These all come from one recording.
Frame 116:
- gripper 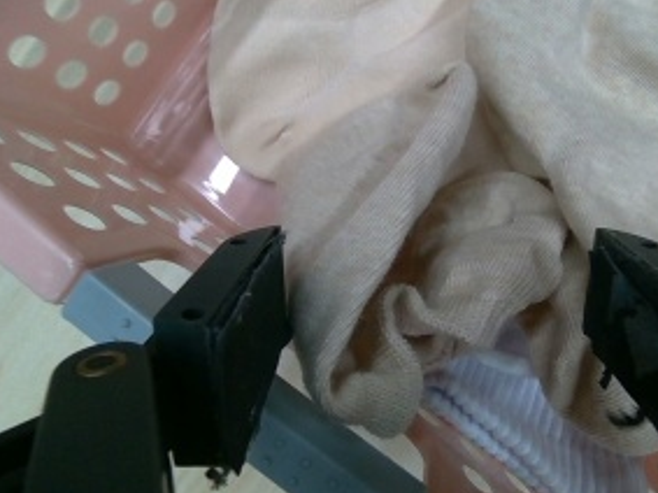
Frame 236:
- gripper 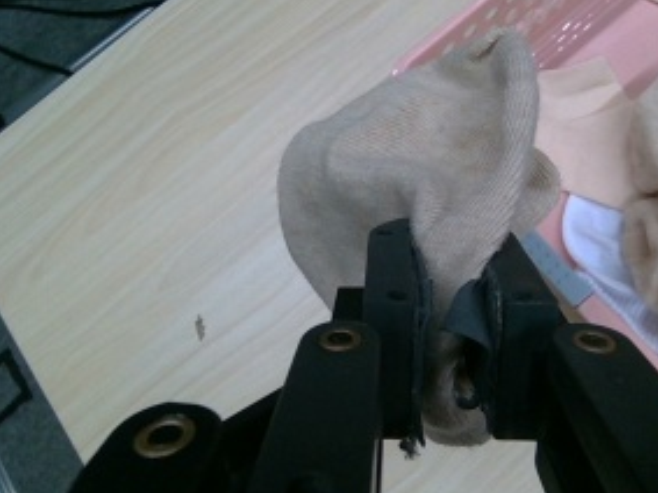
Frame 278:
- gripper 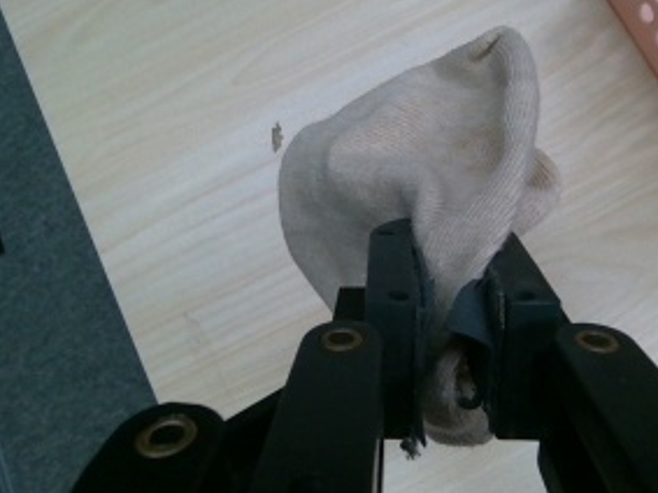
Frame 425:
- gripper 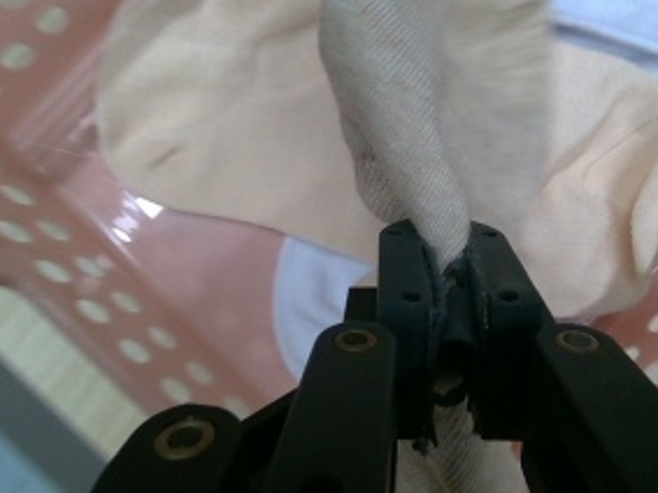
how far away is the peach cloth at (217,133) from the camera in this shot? 6.8 inches.
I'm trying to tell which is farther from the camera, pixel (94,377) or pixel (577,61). Pixel (94,377).
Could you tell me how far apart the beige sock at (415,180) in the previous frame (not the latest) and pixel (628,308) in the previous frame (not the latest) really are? 6.9 inches.
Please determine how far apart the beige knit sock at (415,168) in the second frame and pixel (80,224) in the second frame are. 12.8 inches.
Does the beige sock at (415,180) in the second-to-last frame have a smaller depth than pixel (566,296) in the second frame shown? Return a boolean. True
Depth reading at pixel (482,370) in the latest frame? 3.1 inches.
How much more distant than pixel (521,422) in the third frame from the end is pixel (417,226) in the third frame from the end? 1.0 inches.
